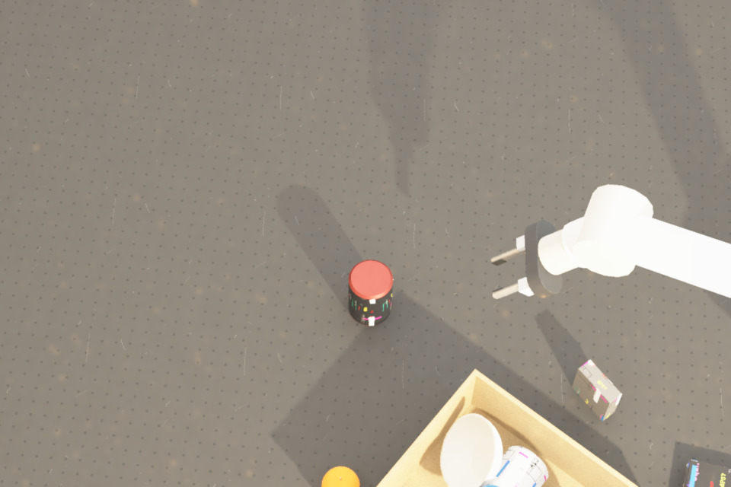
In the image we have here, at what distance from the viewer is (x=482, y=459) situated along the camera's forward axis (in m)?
2.42

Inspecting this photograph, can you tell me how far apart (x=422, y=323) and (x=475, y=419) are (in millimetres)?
244

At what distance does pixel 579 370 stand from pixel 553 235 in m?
0.25

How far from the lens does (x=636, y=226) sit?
226.9 cm

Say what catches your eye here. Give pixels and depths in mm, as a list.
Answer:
- box (596, 390): 2465 mm
- bowl (470, 452): 2444 mm

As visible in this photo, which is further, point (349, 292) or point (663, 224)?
point (349, 292)

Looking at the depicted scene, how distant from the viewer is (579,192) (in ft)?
8.95

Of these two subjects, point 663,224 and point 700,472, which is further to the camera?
point 700,472

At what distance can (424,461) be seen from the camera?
8.130 ft

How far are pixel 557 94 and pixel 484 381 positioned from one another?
0.66 metres

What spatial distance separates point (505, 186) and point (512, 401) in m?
0.48

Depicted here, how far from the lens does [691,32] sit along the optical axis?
289.8 cm

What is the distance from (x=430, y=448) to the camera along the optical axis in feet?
8.10

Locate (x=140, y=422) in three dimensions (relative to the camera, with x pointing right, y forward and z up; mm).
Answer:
(-372, 2507, -296)

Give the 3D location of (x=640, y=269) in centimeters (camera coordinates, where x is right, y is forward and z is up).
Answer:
(48.1, 265.4, -4.6)

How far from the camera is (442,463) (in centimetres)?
243.4

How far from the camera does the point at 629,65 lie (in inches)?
112.59
